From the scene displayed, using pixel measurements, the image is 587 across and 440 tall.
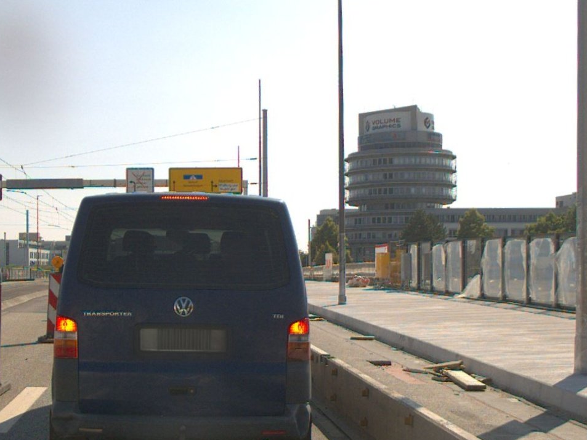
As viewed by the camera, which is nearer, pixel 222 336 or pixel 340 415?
pixel 222 336

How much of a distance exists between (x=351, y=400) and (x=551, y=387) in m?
3.48

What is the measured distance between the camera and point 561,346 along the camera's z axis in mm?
15839

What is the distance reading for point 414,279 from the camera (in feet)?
133

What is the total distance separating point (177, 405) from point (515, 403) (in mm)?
6305

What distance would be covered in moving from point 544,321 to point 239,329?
1528cm

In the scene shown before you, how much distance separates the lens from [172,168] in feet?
257

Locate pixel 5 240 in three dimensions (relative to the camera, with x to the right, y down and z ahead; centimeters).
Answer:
(-324, 21, 1095)

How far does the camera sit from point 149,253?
660 centimetres

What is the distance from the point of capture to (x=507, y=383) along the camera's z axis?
13.3 m

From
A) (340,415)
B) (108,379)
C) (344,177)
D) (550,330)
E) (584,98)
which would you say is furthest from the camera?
(344,177)

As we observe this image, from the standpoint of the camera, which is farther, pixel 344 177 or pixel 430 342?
pixel 344 177

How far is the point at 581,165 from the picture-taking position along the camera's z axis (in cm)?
1254

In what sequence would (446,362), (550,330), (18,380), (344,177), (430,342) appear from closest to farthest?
(18,380) < (446,362) < (430,342) < (550,330) < (344,177)

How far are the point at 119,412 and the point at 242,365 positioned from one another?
88 centimetres

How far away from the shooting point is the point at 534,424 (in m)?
10.3

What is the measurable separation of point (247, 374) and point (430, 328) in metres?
13.5

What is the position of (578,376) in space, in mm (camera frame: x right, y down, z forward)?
(3373, 1790, 12187)

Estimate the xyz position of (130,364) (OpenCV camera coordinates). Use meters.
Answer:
(-1.09, 0.92, 6.59)

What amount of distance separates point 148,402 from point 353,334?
14.7 meters

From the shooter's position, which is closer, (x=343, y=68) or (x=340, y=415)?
(x=340, y=415)

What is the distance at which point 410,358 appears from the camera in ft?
55.2

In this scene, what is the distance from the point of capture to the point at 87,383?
654 centimetres
